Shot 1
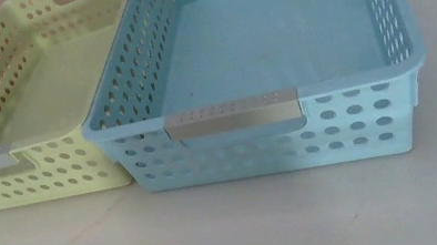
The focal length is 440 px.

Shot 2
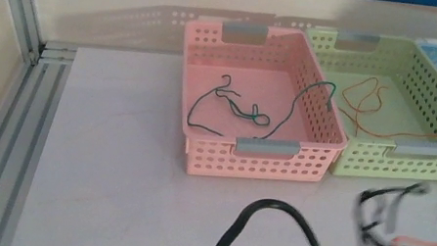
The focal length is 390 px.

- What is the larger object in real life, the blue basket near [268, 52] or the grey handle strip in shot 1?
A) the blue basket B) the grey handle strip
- A)
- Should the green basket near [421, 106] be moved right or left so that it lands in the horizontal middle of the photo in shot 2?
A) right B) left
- B)
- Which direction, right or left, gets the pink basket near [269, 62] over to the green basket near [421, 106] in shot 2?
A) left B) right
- B)
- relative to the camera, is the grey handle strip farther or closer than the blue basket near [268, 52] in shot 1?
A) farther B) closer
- B)
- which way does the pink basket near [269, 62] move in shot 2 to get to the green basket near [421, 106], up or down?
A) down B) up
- A)
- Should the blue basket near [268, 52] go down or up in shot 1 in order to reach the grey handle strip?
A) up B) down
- B)
